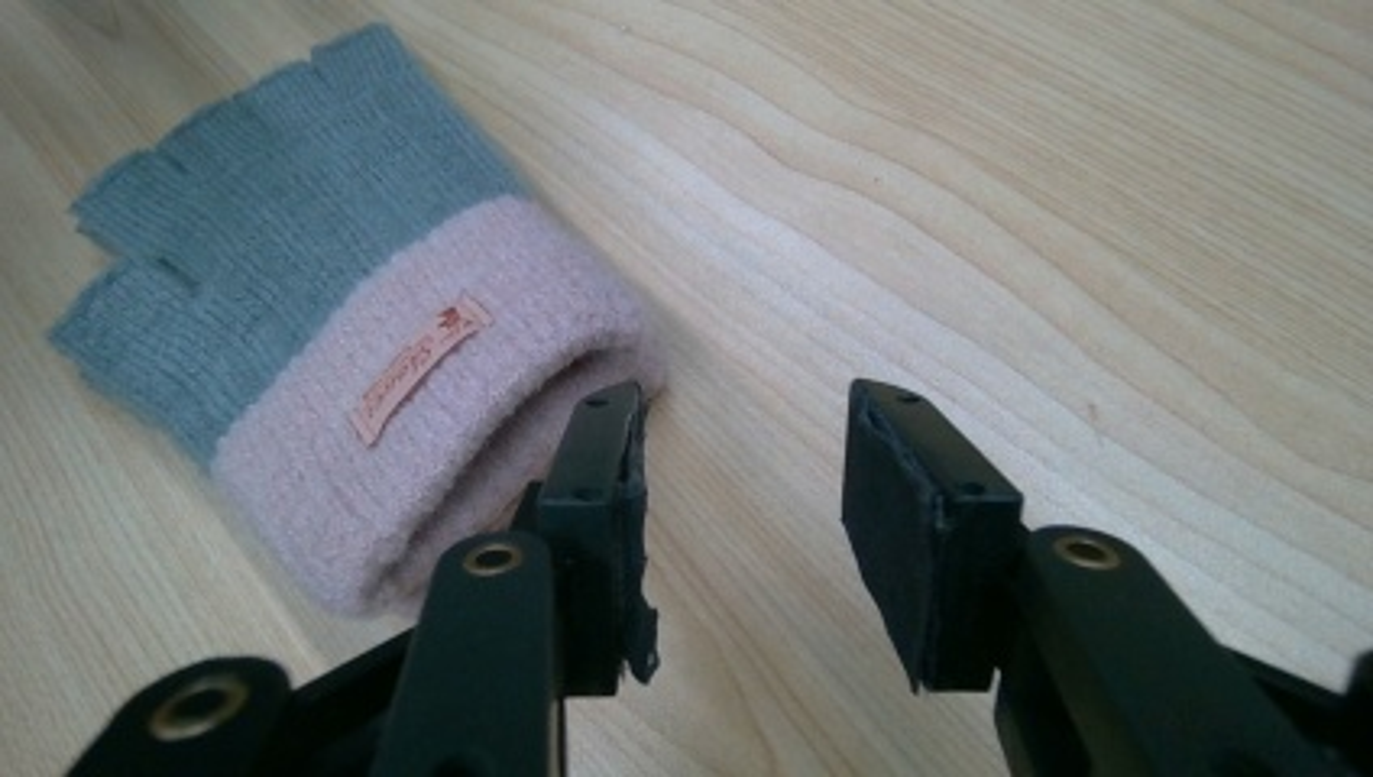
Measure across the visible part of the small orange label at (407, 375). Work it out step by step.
Actual size ≈ 3.1 cm
Endpoints: (357, 426), (475, 306)
Size in pixels = √((475 − 357)² + (426 − 306)²) = 168 px
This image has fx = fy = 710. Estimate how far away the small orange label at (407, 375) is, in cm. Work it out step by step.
Distance from the camera = focal length × actual size ÷ size in pixels = 710 × 3.1 ÷ 168 = 13.1 cm
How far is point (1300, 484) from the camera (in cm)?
14.3
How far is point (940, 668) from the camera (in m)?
0.073
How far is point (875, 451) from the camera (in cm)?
8.6
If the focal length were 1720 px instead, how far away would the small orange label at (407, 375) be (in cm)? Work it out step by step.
Distance from the camera = focal length × actual size ÷ size in pixels = 1720 × 3.1 ÷ 168 = 31.7 cm
